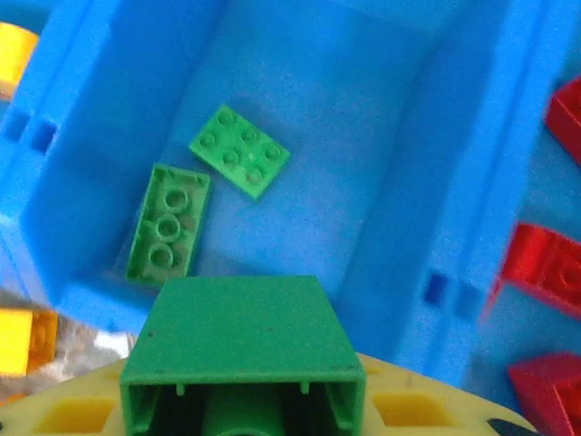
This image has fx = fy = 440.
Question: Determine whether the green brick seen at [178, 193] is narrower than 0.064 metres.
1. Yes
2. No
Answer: 1

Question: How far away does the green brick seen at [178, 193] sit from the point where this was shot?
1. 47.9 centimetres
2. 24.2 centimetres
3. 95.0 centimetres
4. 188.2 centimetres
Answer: 2

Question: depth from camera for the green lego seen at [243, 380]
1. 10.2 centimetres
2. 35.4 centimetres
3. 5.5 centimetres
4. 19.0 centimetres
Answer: 3

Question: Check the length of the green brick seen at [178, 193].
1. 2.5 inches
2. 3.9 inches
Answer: 1

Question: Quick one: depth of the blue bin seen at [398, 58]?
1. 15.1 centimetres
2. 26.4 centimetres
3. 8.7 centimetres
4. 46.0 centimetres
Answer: 2

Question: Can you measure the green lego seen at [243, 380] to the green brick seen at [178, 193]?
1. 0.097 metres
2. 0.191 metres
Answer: 2

